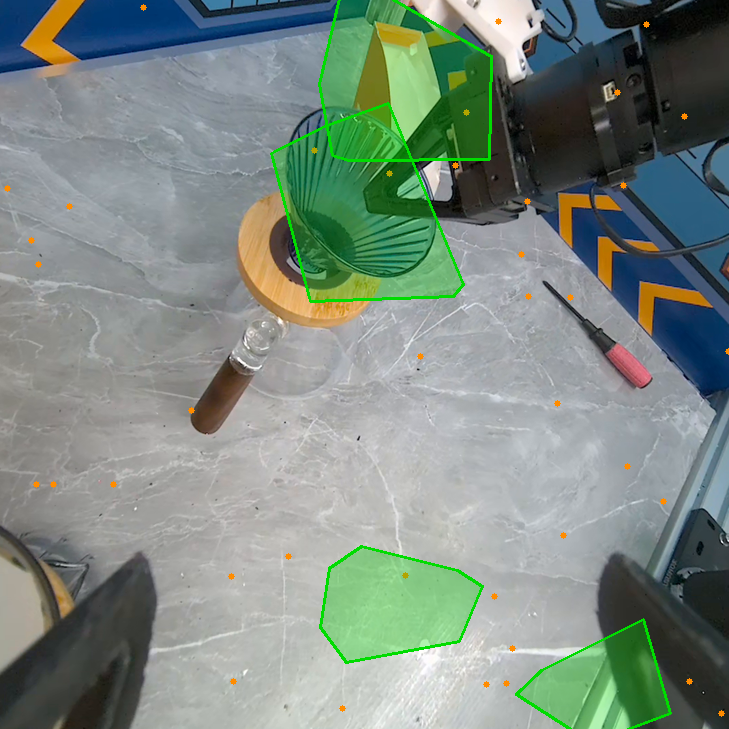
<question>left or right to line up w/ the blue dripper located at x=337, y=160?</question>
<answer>My answer: left.</answer>
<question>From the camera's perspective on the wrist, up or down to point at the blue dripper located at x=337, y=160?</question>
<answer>Go up.</answer>
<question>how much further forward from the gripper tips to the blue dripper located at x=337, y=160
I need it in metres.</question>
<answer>It's 0.224 m.</answer>
